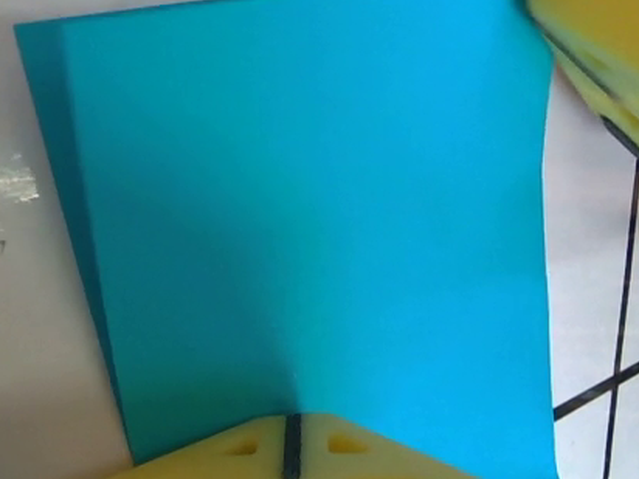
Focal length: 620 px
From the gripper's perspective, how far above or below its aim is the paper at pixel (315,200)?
A correction of 3.5 cm up.
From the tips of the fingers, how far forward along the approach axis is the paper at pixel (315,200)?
Estimated 1.2 cm.
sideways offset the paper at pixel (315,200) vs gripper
Roughly 0.4 cm to the right.
